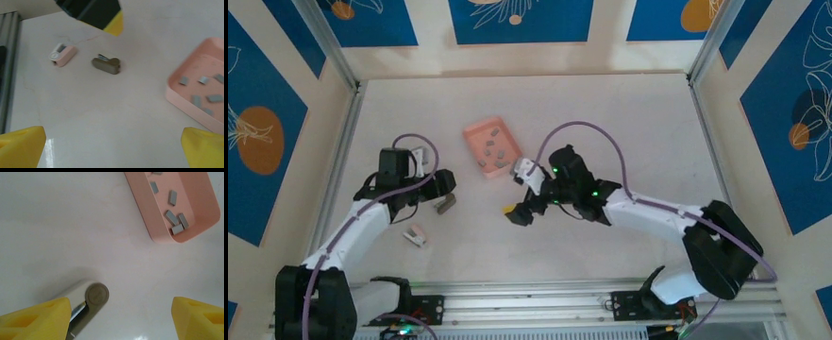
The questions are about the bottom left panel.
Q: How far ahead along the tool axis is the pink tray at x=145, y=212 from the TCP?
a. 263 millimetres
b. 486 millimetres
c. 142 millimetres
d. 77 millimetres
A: c. 142 millimetres
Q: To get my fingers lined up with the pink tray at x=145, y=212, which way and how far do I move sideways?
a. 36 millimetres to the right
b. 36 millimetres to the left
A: a. 36 millimetres to the right
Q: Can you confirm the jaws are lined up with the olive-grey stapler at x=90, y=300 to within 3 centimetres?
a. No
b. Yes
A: a. No
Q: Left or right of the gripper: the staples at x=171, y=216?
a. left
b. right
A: b. right
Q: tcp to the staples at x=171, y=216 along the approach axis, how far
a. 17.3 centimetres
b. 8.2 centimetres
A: a. 17.3 centimetres
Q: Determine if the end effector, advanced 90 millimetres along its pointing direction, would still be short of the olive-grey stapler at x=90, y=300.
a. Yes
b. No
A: b. No
